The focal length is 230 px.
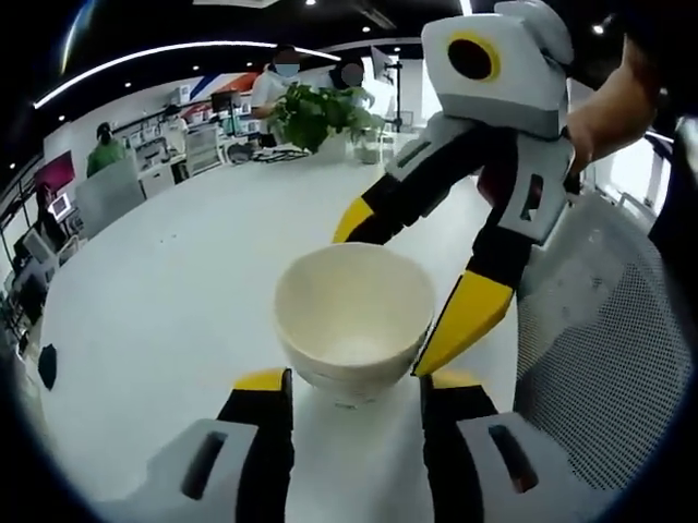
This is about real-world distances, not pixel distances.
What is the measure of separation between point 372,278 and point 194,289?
0.880 feet

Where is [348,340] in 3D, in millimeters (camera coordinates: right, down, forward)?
(-3, 42, 118)

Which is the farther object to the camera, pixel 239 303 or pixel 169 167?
pixel 169 167

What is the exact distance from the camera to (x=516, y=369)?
16.7cm

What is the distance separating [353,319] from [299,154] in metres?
0.977

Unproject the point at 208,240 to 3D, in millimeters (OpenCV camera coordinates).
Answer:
(-267, -37, 361)

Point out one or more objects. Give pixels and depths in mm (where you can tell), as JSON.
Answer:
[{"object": "white table", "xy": [164, 294], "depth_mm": 246}, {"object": "potted plant", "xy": [316, 114], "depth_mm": 586}, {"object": "mesh chair", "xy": [612, 360]}]

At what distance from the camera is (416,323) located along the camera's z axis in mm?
106

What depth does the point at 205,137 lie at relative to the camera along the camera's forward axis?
2120 mm

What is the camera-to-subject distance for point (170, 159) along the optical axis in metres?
2.012

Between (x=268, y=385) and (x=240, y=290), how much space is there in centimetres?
20.8

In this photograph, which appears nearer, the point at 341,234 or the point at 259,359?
the point at 341,234

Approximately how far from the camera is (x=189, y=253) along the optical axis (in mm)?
330

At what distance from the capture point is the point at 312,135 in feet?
2.185

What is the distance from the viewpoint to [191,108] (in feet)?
10.714

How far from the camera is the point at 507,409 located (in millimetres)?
136

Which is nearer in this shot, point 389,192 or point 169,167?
point 389,192

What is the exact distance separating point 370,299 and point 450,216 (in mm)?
361
